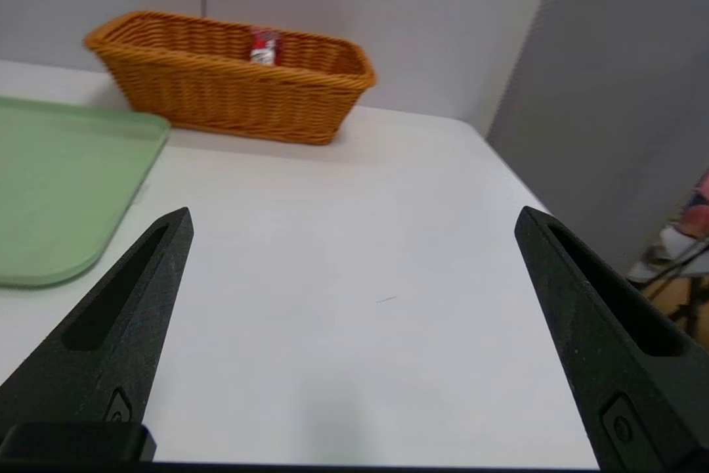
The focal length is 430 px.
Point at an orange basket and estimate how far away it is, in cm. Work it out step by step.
Position in the image: (176, 56)
Opposite edges: (101, 59), (358, 96)
Apparent span = √((358 - 101)² + (96 - 59)²) = 260 px
Real span ≈ 25.3 cm
Depth = focal length · real span / apparent span = 430 · 25.3 / 260 = 41.8 cm
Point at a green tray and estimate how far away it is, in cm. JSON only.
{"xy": [19, 171], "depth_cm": 35.7}
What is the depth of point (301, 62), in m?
0.567
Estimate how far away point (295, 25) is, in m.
0.564
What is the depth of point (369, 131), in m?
0.554
